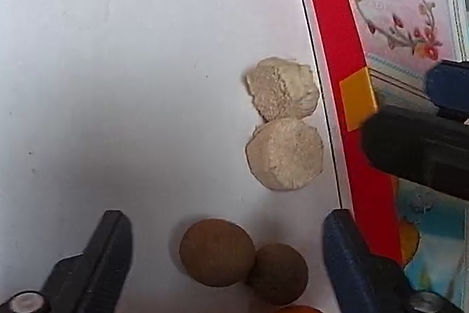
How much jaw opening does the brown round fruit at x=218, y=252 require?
Close to 2.5 centimeters.
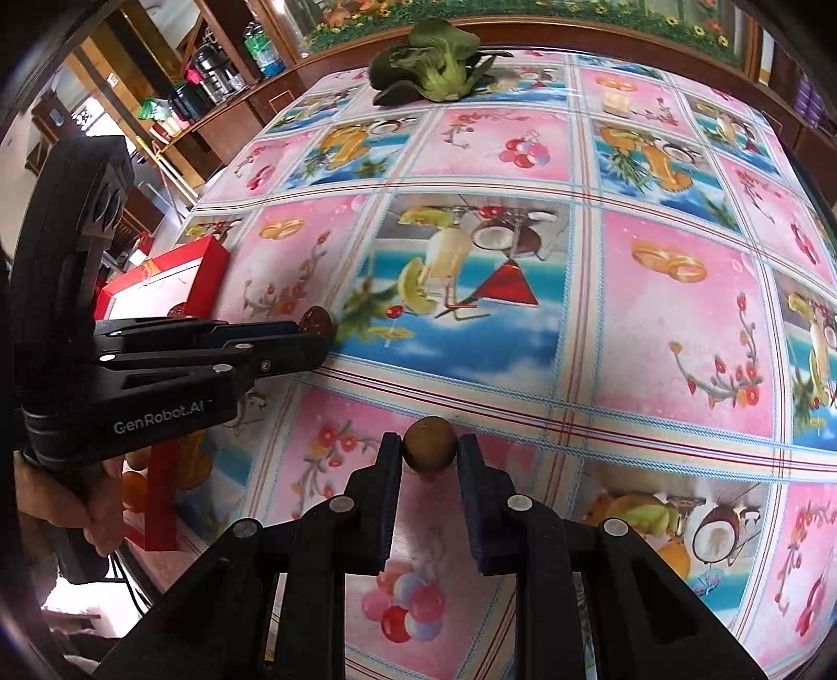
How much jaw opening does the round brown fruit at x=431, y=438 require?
Close to 1.9 centimeters.
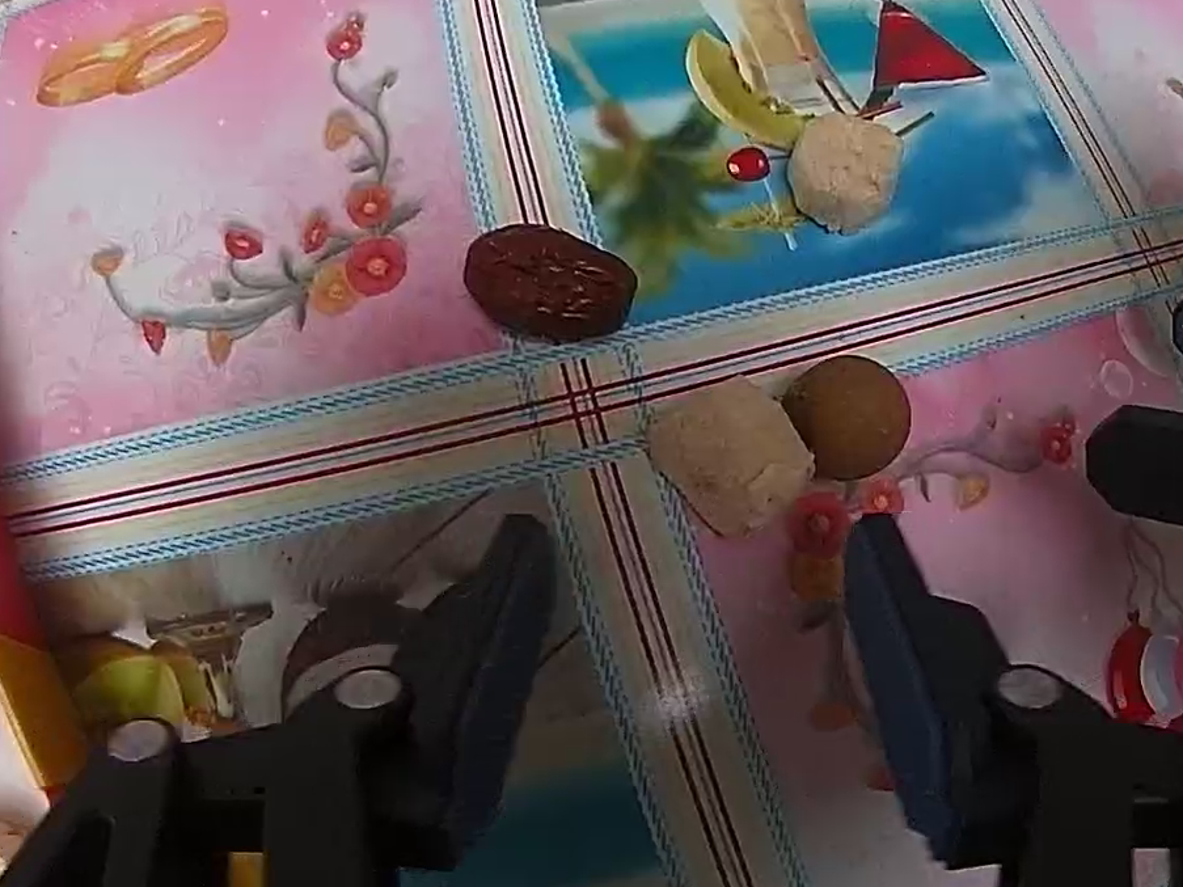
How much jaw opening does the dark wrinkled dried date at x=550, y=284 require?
Close to 1.9 centimeters.
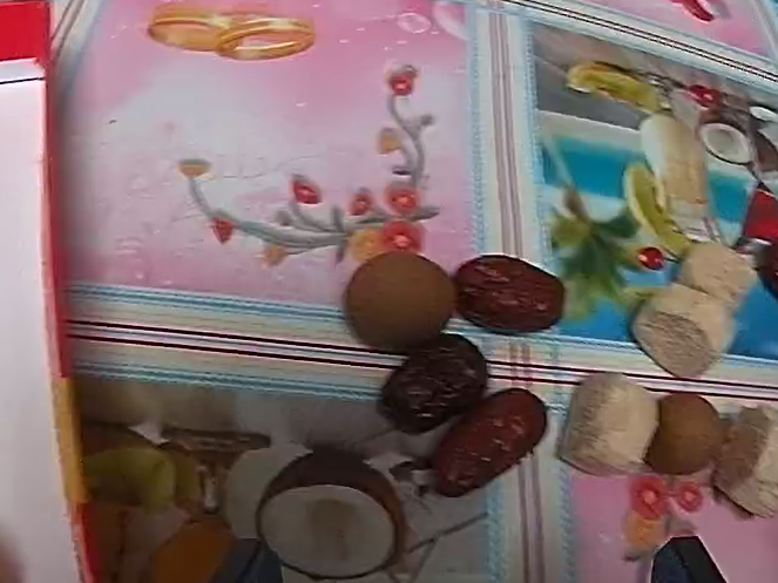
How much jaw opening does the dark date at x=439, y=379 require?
Close to 1.8 centimeters.
